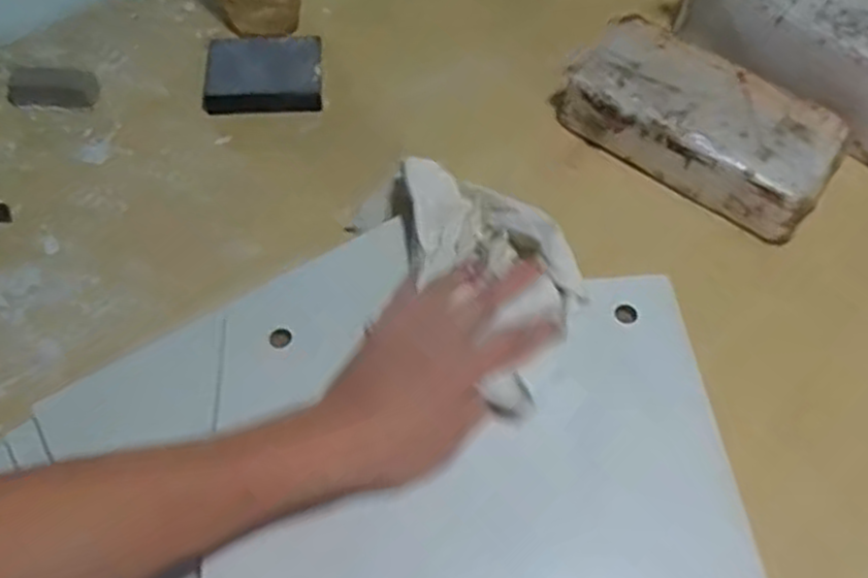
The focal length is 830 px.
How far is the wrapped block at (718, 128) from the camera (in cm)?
67.9
